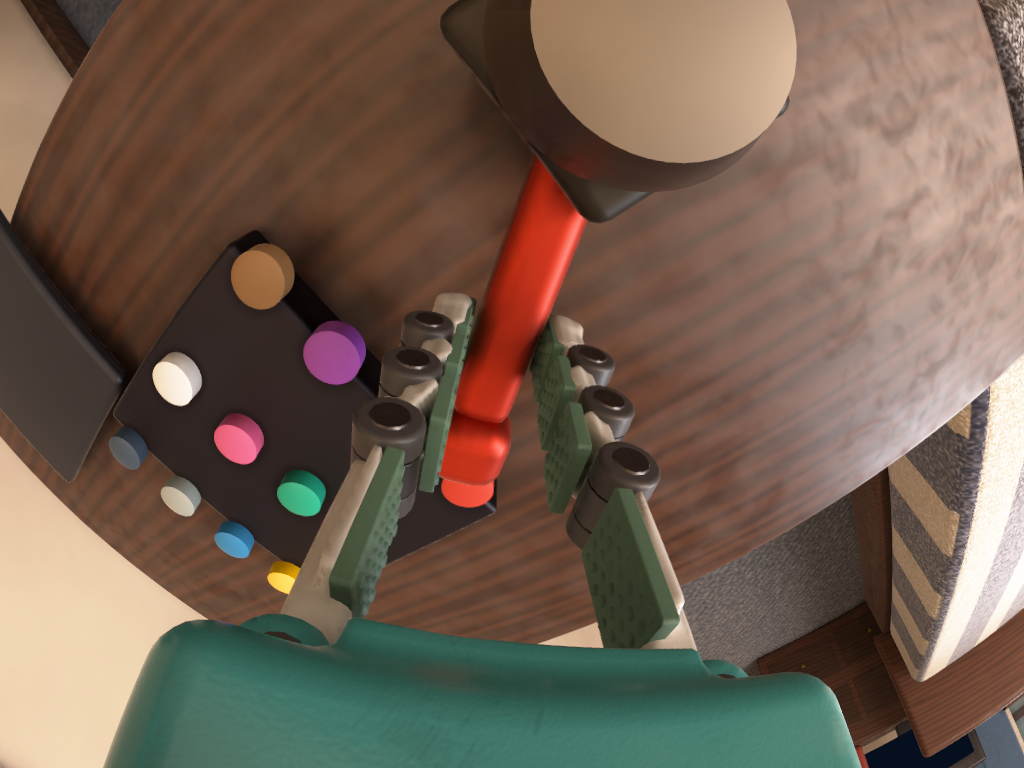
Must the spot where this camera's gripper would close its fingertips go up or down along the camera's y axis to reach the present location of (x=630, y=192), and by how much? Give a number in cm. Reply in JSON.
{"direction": "up", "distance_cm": 4.0}

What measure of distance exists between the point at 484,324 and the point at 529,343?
0.016m

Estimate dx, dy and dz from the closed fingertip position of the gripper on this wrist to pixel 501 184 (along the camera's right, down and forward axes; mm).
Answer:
(-2, -86, 61)

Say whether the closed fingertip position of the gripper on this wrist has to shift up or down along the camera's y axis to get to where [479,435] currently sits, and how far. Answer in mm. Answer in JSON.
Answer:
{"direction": "down", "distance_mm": 26}

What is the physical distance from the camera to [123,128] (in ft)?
0.579

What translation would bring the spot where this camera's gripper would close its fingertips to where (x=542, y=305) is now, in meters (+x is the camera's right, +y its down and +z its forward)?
(0.012, -0.017, -0.004)

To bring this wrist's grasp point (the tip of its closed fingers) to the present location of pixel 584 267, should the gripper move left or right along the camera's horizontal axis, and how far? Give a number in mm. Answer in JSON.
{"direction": "right", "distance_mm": 39}

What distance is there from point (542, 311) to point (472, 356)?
28mm

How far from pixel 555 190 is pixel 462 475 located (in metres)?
0.103

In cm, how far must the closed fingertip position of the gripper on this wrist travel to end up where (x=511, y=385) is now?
1.4

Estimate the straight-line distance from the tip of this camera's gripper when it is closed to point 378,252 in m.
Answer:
0.116

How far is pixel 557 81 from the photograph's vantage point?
71 mm

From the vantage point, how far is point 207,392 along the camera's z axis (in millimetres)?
230

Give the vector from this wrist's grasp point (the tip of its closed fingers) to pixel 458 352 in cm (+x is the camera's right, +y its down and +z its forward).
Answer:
(-1.1, -0.1, -2.6)

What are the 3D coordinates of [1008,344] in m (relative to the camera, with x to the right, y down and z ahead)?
(0.435, -0.035, 0.253)

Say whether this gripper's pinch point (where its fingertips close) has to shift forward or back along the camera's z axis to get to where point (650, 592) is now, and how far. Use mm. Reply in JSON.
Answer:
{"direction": "back", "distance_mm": 78}

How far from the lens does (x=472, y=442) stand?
0.164 meters

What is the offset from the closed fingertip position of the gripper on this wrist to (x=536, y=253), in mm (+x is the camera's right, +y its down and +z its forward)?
(10, -31, -13)

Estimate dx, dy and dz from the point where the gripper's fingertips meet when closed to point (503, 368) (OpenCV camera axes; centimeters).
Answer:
(0.0, 0.2, 0.7)

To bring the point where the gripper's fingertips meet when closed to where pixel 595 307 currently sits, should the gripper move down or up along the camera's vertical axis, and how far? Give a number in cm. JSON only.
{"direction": "up", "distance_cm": 3.2}
